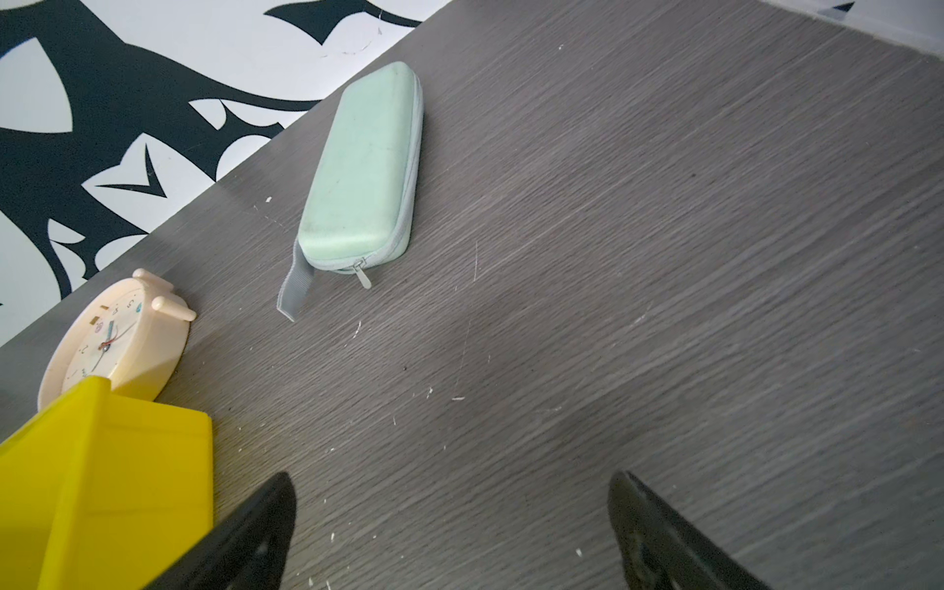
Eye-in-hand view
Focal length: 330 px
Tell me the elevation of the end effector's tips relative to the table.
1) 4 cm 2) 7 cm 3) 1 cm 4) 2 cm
2)

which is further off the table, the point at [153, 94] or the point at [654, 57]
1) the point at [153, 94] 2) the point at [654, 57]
1)

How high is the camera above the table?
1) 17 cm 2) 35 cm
1)

